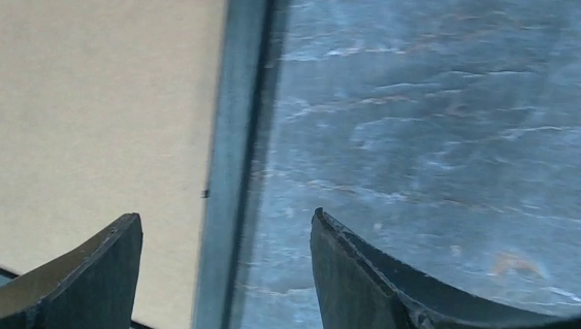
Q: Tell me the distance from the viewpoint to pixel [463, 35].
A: 17.4 cm from the camera.
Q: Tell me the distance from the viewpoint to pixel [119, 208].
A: 22.3 cm from the camera.
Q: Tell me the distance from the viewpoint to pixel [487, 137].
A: 18.2 cm from the camera.
